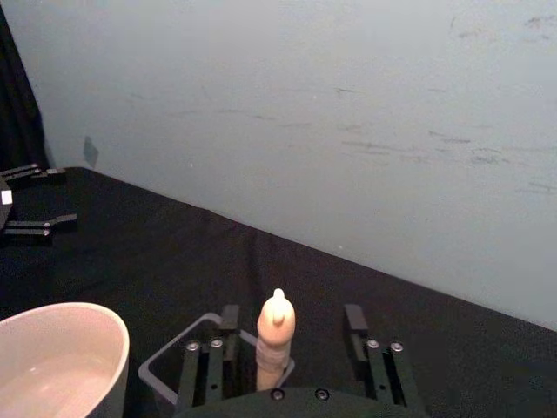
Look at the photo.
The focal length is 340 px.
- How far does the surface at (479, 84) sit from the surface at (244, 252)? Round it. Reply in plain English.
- As the crow flies, the surface at (244, 252) to the surface at (479, 84) is 13 inches.
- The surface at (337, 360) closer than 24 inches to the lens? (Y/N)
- Y
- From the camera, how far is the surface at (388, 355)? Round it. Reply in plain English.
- Seen from the camera, the surface at (388, 355) lies at a depth of 5 inches.
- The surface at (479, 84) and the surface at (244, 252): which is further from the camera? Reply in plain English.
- Of the surface at (479, 84) and the surface at (244, 252), the more remote from the camera is the surface at (244, 252).
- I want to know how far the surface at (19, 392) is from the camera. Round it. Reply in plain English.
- In this image, the depth of the surface at (19, 392) is roughly 11 inches.
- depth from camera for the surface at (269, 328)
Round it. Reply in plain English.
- The surface at (269, 328) sits 6 inches from the camera.
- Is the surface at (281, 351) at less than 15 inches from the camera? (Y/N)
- Y
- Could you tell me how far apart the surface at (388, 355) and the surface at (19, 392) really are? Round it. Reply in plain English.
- The vector from the surface at (388, 355) to the surface at (19, 392) has a length of 12 inches.
